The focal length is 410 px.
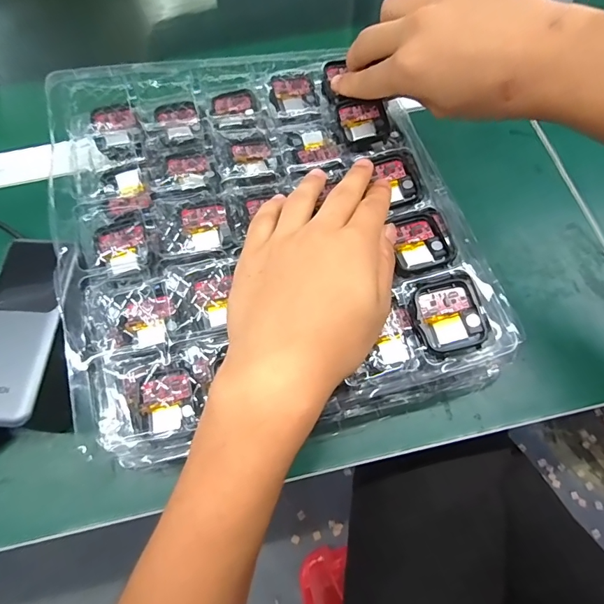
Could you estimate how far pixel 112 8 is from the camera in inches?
27.47

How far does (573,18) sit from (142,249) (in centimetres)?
28.8

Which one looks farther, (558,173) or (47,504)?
(558,173)

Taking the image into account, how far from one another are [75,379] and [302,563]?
82.9 cm

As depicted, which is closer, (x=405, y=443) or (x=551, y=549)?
(x=405, y=443)

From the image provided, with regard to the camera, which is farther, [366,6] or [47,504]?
[366,6]

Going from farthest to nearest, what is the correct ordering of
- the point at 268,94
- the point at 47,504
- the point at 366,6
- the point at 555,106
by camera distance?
the point at 366,6 > the point at 268,94 > the point at 47,504 > the point at 555,106

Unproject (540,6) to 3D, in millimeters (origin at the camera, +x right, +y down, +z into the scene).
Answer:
(135, -167, 232)

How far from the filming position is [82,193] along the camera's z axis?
0.947ft

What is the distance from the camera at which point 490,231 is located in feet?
1.193

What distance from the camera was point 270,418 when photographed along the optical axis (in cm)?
19.2

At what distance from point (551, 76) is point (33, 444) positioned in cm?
40.4

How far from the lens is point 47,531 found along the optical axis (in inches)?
10.76

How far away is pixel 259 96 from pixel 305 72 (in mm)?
46

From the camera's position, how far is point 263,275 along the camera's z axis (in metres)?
0.231

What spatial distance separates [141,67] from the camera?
321 mm

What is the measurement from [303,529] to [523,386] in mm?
762

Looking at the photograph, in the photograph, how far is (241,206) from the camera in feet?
0.974

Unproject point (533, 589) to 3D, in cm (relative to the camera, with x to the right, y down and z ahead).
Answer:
(20.4, 25.4, 36.2)

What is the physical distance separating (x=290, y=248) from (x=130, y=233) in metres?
0.125

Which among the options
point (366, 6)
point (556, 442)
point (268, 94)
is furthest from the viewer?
point (556, 442)

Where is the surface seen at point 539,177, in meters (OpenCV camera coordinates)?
(0.214, -0.113, 0.370)

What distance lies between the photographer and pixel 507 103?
245 millimetres
